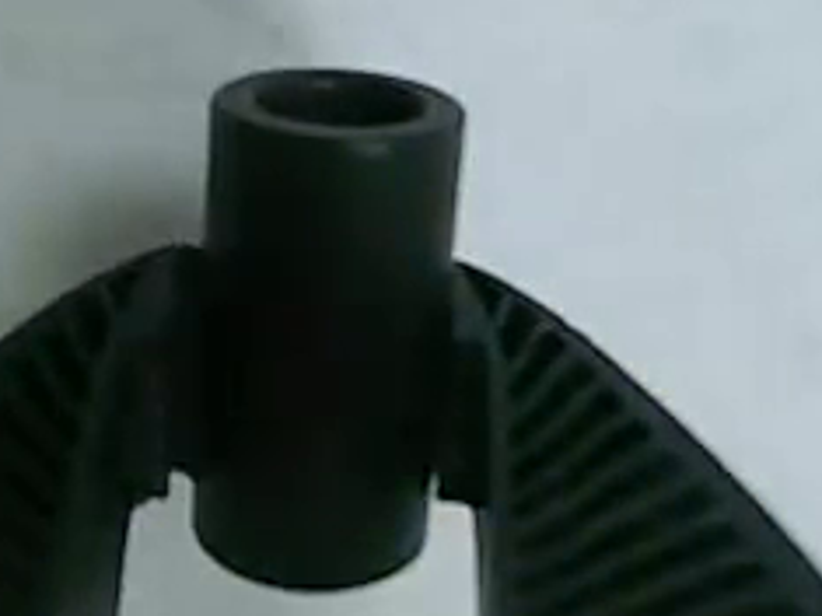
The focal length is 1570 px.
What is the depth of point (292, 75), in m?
0.131
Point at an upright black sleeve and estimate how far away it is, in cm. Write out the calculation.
Location: (330, 253)
Opposite edges: (294, 590), (352, 72)
Span in the image = √((352 - 294)² + (590 - 72)²) = 521 px
Actual span ≈ 4.2 cm
Distance = focal length × actual span / span in the image = 1570 × 4.2 / 521 = 12.7 cm
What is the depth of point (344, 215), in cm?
11.8
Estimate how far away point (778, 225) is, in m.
0.145
